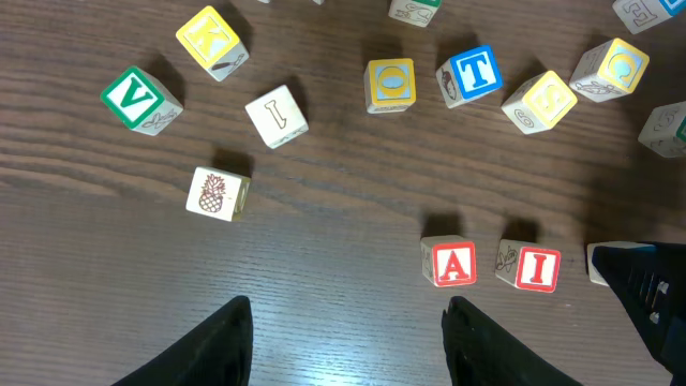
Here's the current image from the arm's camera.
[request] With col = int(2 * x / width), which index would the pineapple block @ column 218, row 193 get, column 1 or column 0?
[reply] Column 0.
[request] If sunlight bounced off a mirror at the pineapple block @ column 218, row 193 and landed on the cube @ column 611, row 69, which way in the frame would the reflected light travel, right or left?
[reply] Right.
